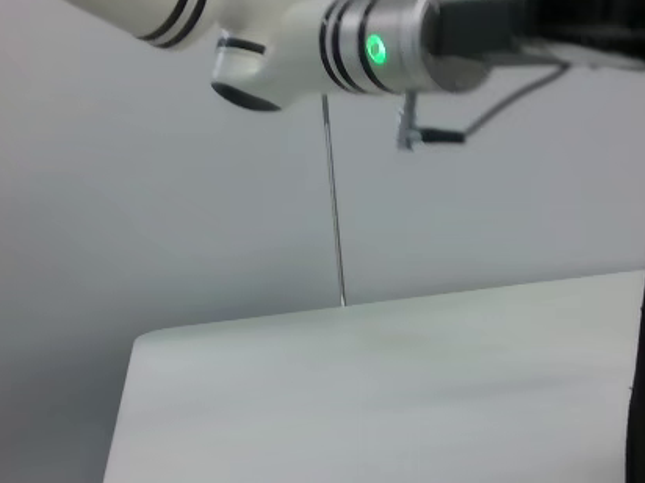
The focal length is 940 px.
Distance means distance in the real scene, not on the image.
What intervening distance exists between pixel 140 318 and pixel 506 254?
1.165ft

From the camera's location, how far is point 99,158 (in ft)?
2.830

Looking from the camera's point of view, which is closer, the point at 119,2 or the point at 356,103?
the point at 119,2

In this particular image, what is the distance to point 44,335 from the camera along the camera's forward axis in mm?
897

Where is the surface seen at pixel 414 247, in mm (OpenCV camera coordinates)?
(87, 6, 900)

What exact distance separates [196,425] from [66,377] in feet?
1.021

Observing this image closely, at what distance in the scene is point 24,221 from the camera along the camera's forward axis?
874 mm

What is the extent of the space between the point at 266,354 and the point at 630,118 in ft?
1.352

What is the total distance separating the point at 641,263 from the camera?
3.057 ft

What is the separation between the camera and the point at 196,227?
877mm

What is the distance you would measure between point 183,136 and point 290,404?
0.305 m

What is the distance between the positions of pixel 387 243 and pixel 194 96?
0.733 feet

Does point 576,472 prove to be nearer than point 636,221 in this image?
Yes

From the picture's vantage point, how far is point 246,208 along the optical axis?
87.3 centimetres

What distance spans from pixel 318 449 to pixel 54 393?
0.415 meters

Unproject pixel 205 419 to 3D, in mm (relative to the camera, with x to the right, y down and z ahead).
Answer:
(-79, 122, 646)

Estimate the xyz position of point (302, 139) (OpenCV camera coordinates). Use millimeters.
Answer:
(-18, -93, 862)

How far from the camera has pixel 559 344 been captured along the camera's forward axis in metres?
0.736

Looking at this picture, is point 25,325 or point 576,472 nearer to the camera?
point 576,472

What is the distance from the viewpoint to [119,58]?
844 mm

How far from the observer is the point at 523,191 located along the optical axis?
0.902 m
